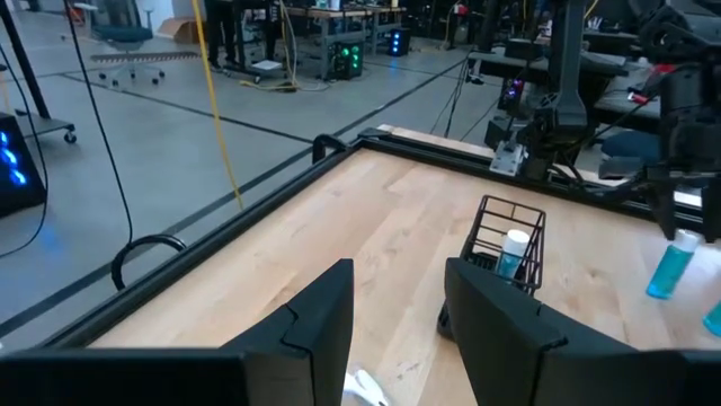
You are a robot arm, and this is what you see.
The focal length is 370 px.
Q1. left or right of the gripper, the white cap located at (516, 238)? Tell me briefly.
A1. Right, judging by the image.

Q2. Need depth of the white cap located at (516, 238) from the camera. Give it in cm. No need to be exact. Tell me briefly.
A2. Somewhere near 40 centimeters.

